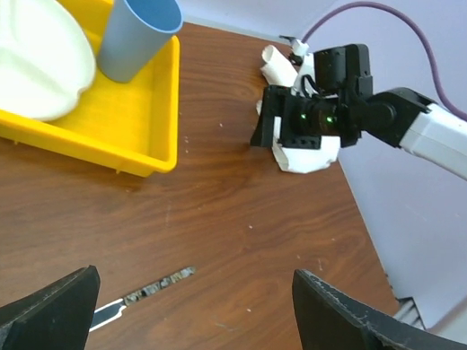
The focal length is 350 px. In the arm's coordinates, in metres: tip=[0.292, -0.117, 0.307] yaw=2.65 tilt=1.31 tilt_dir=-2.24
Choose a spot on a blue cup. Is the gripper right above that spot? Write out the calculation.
Blue cup: at (142, 24)
Where the gripper would land: (47, 332)
Error right in the image ≈ 0.018 m
Error up in the image ≈ 0.345 m
Image right, in the arm's axes = (cos(yaw), sin(yaw)) = (cos(2.65), sin(2.65)) = (-0.882, 0.472)
Image up, in the arm's axes = (-sin(yaw), cos(yaw)) = (-0.472, -0.882)
Move = error right × image right + error up × image up = 0.018 × (-0.882, 0.472) + 0.345 × (-0.472, -0.882) = (-0.179, -0.296) m
Goal = tip + move = (0.292, -0.117) + (-0.179, -0.296) = (0.113, -0.413) m
Distance to move = √((-0.179)² + (-0.296)²) = 0.346 m
Lined up (within 0.02 m)? 0.346 ≥ 0.02, so no
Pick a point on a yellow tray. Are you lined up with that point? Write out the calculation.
Yellow tray: at (120, 128)
Where the gripper would land: (47, 332)
Error right in the image ≈ 0.048 m
Error up in the image ≈ 0.284 m
Image right, in the arm's axes = (cos(yaw), sin(yaw)) = (cos(2.65), sin(2.65)) = (-0.882, 0.472)
Image up, in the arm's axes = (-sin(yaw), cos(yaw)) = (-0.472, -0.882)
Move = error right × image right + error up × image up = 0.048 × (-0.882, 0.472) + 0.284 × (-0.472, -0.882) = (-0.176, -0.228) m
Goal = tip + move = (0.292, -0.117) + (-0.176, -0.228) = (0.116, -0.345) m
Distance to move = √((-0.176)² + (-0.228)²) = 0.288 m
Lined up (within 0.02 m)? 0.288 ≥ 0.02, so no
